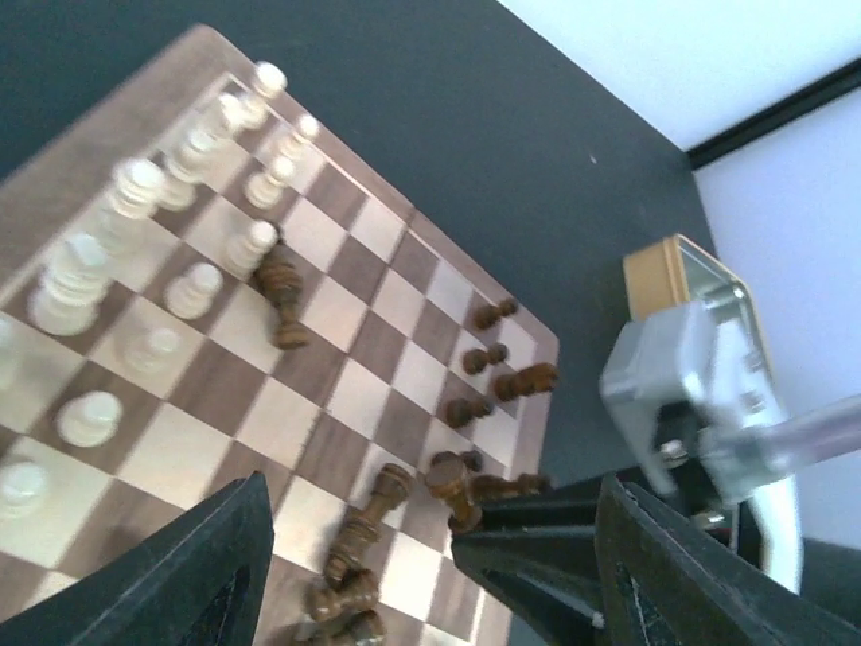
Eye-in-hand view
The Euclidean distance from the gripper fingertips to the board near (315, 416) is 14.7 cm.
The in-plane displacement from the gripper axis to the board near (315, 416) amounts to 5.4 cm left and 6.5 cm down.
